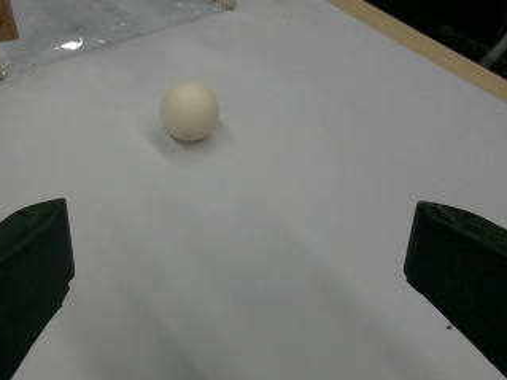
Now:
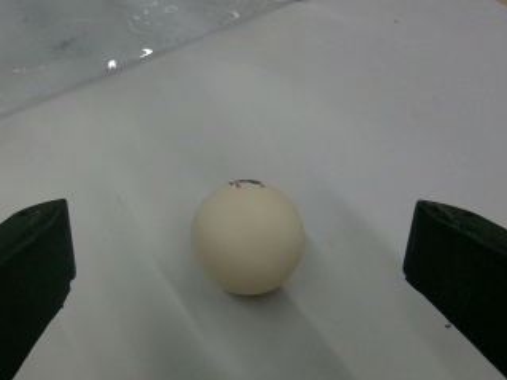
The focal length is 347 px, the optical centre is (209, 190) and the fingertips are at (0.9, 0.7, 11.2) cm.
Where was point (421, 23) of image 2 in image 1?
[304, 26]
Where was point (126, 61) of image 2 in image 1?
[117, 39]
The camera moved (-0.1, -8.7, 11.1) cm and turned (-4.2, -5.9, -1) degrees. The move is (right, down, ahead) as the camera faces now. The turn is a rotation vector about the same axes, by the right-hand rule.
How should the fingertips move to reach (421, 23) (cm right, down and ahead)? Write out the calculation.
Same point in image 1: (304, 26)
Lens distortion: small
Corrected for the turn = (304, 26) rotated by (4.2, 5.9, 1) degrees = (352, -11)
Parallax in x = 352 − 421 = -69 px
Pixels from centre = 352 − 209 = 143 px
Depth = (focal length × move right − pixels from centre × move ahead) ÷ parallax = (347 × (-0.1) − 143 × 11.1) ÷ (-69) = (-34.7 − 1587.3) ÷ (-69) = -1622 ÷ (-69) = 23.5 cm
Right of the camera ≈ 14.6 cm
Down from the camera ≈ -11.5 cm
Offset = (right, down, depth) − fingertips = (14.6, -11.5, 23.5) − (0.9, 0.7, 11.2) = (13.7, -12.2, 12.3) cm
If I closed now, would that point be between the fingertips? no
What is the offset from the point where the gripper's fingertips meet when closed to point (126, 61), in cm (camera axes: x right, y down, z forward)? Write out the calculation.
Same point in image 1: (117, 39)
Lens distortion: small
Corrected for the turn = (117, 39) rotated by (4.2, 5.9, 1) degrees = (155, 10)
Parallax in y = 10 − 61 = -51 px
Pixels from centre = 10 − 190 = -180 px
Depth = (focal length × move down − pixels from centre × move ahead) ÷ parallax = (347 × (-8.7) − (-180) × 11.1) ÷ (-51) = (-3018.9 − (-1998)) ÷ (-51) = -1020.9 ÷ (-51) = 20.0 cm
Right of the camera = (x − centre x) × depth ÷ focal length = (126 − 209) × 20.0 ÷ 347 = -4.8 cm
Down from the camera = (y − centre y) × depth ÷ focal length = (61 − 190) × 20.0 ÷ 347 = -7.4 cm
Offset = (right, down, depth) − fingertips = (-4.8, -7.4, 20.0) − (0.9, 0.7, 11.2) = (-5.7, -8.1, 8.8) cm
If I closed now, would that point be between the fingertips? no
